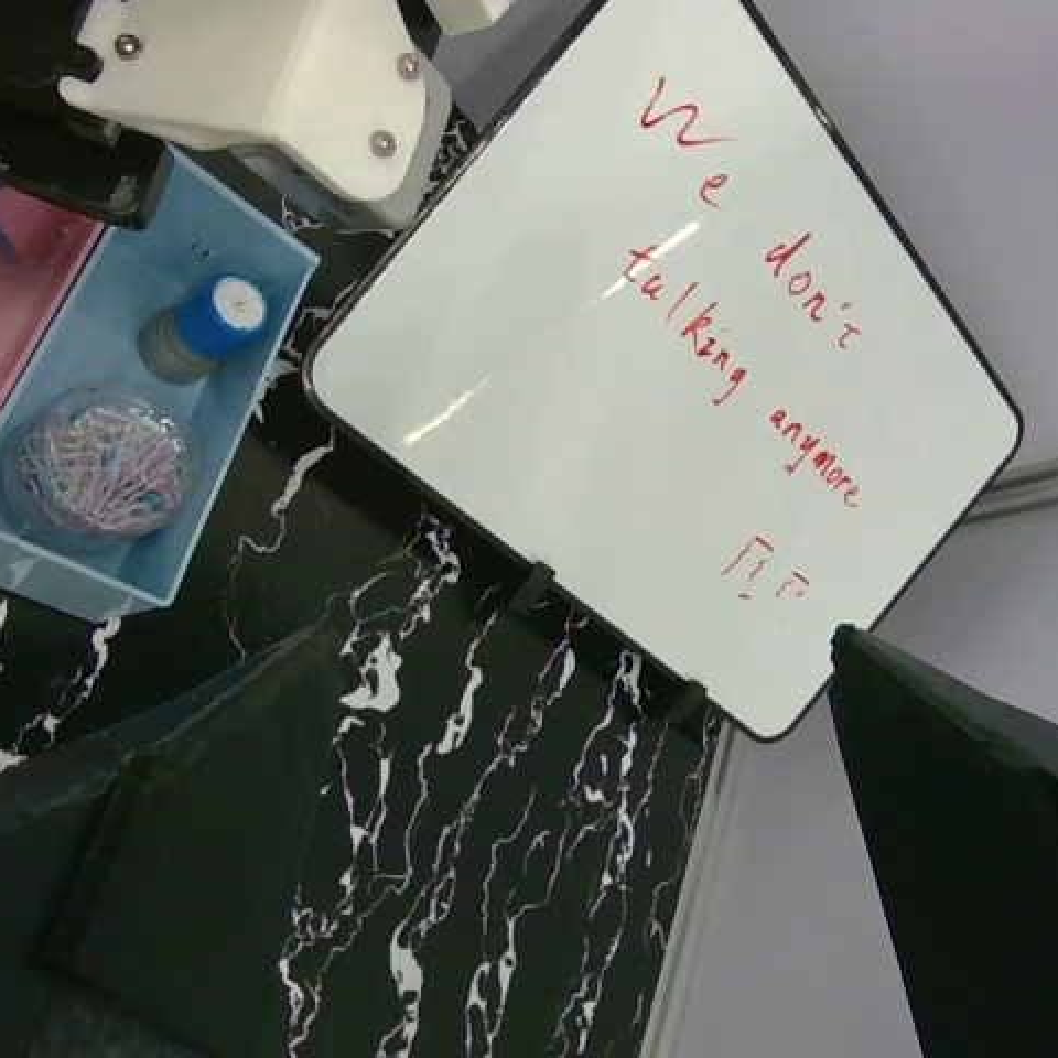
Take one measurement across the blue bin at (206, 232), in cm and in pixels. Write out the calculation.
Actual span: about 17.6 cm
Opposite edges: (28, 596), (262, 217)
Apparent span = sqrt((262 - 28)^2 + (596 - 217)^2) = 445 px
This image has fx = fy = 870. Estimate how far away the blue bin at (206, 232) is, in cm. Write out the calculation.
Depth = focal length * actual span / apparent span = 870 * 17.6 / 445 = 34.4 cm
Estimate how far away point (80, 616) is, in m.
0.343
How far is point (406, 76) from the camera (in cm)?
18.7
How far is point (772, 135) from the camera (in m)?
0.462
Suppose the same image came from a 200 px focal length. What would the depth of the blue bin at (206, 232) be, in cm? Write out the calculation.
Depth = focal length * actual span / apparent span = 200 * 17.6 / 445 = 7.9 cm
